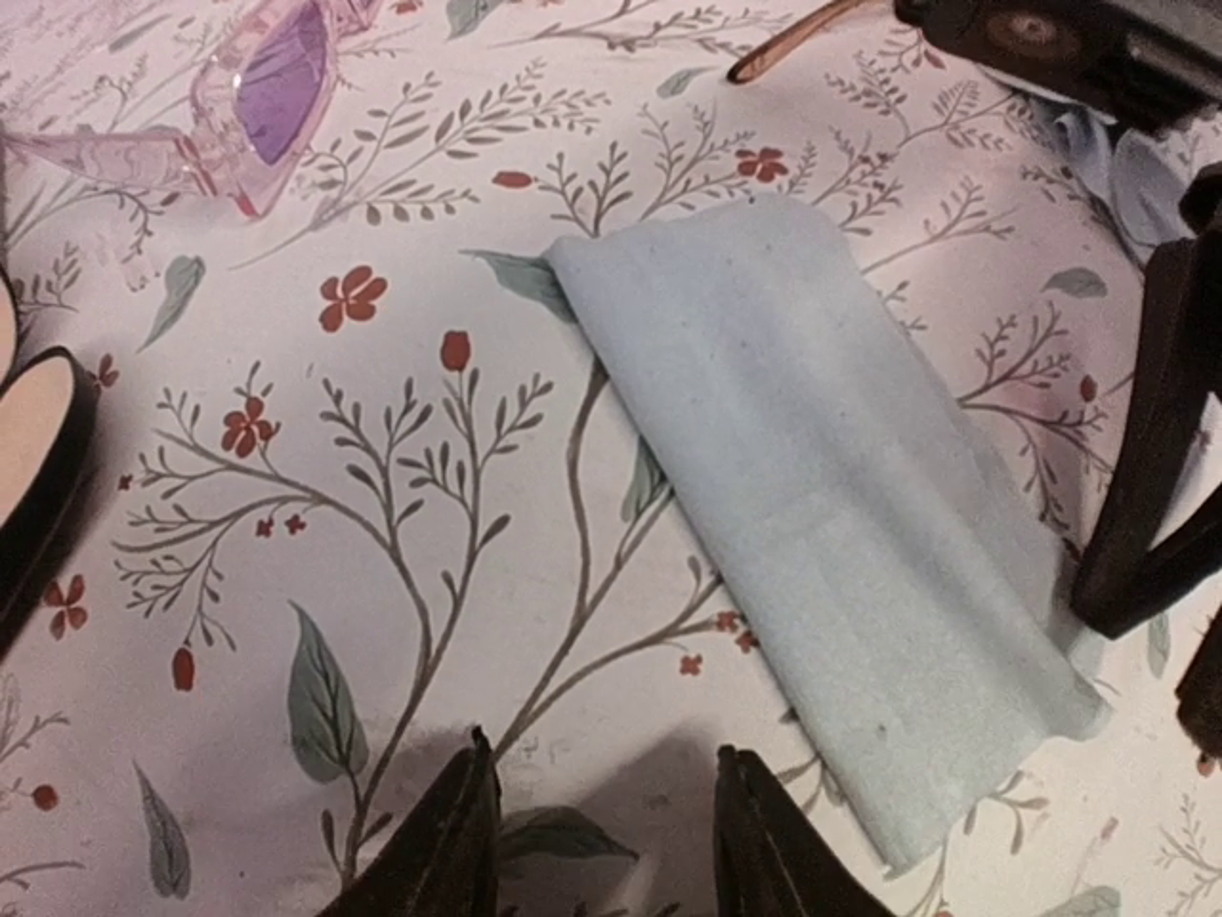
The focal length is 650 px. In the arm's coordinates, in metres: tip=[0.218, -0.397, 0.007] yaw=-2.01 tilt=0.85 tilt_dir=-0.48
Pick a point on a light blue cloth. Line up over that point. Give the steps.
Light blue cloth: at (871, 535)
Spot straight below the gripper: (606, 776)
Gap right in the image ≈ 0.048 m
Gap up in the image ≈ 0.040 m
Image right, in the arm's axes = (cos(yaw), sin(yaw)) = (cos(-2.01), sin(-2.01)) = (-0.425, -0.905)
Image up, in the arm's axes = (-sin(yaw), cos(yaw)) = (0.905, -0.425)
Move = gap right · image right + gap up · image up = 0.048 · (-0.425, -0.905) + 0.040 · (0.905, -0.425) = (0.016, -0.060) m
Goal = tip + move = (0.218, -0.397) + (0.016, -0.060) = (0.234, -0.457) m
Distance to move = √(0.016² + (-0.060)²) = 0.062 m
Lined up before the move (within 0.02 m)? 0.062 ≥ 0.02, so no
